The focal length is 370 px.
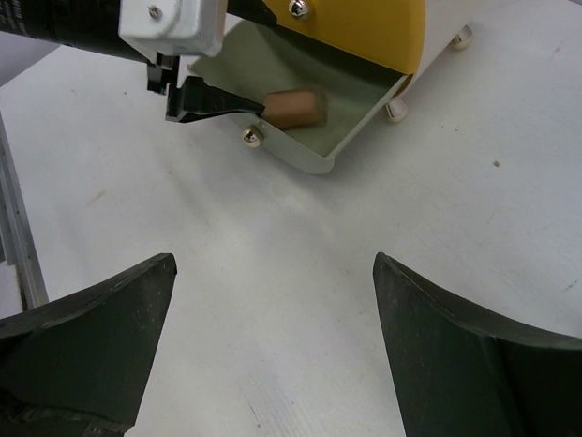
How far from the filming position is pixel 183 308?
38.0 centimetres

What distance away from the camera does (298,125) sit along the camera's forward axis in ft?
1.345

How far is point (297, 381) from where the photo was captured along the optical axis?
0.319 m

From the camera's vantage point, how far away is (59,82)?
2.109 feet

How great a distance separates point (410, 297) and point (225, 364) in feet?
0.914

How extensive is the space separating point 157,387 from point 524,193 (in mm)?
393

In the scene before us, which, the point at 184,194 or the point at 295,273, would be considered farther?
the point at 184,194

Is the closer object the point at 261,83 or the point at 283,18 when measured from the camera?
the point at 283,18

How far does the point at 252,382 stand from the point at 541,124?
1.236 feet

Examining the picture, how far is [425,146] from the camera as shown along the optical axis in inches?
15.35

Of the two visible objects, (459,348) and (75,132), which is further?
(75,132)

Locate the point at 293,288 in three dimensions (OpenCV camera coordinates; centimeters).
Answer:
(0.3, 6.8, 35.9)

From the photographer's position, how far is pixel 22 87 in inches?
26.28

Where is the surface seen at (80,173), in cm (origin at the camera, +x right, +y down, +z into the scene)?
(-30.1, -6.5, 51.9)

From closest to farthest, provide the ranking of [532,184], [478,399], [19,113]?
[478,399] < [532,184] < [19,113]

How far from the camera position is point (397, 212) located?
1.198 ft

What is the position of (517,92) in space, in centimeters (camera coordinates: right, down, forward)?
(24.1, -13.4, 38.9)

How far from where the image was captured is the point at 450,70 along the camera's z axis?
1.395 ft

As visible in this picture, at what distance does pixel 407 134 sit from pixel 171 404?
0.363 metres

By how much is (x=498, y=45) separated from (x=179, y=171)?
40.9 centimetres

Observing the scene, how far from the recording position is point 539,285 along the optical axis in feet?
0.994

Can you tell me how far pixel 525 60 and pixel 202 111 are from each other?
362 mm

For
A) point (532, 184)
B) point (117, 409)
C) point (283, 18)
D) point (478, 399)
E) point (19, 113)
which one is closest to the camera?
point (478, 399)
